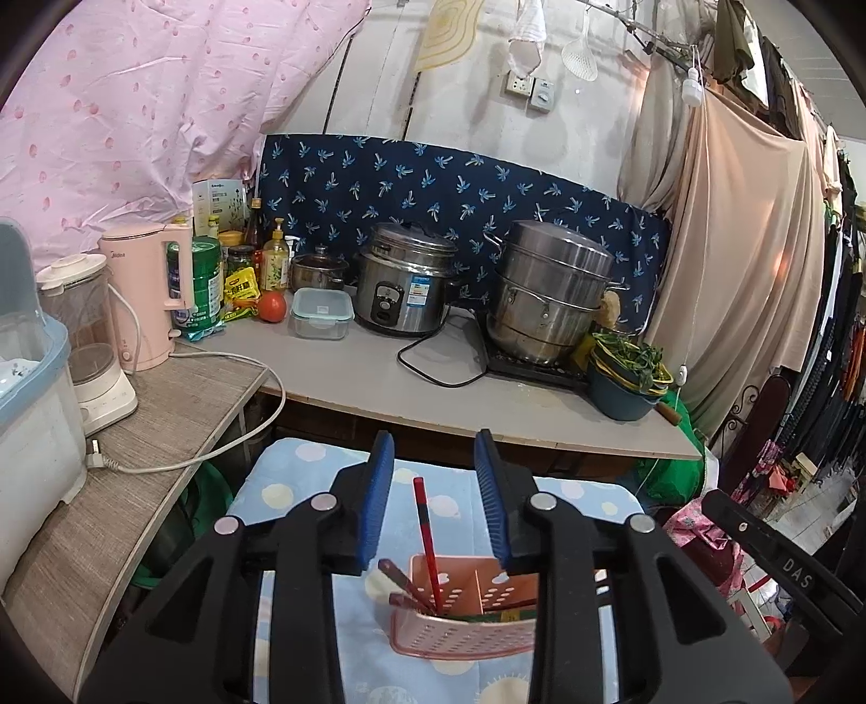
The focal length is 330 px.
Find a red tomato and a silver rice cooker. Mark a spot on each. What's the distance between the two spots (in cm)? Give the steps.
Red tomato: pixel (271, 306), depth ≈ 73.8 cm
Silver rice cooker: pixel (406, 279), depth ≈ 77.0 cm
Gap in the image plane ≈ 33.7 cm
Depth gap = 77.0 - 73.8 = 3.2 cm
Total distance = √(gap in the image plane² + depth gap²) = √(33.7² + 3.2²) = 33.9 cm
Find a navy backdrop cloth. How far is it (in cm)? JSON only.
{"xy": [433, 179], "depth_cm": 91.8}
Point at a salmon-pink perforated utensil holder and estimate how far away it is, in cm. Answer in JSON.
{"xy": [466, 607], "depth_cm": 24.4}
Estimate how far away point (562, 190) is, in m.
0.918
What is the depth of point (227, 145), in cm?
68.1
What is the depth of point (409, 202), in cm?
95.6
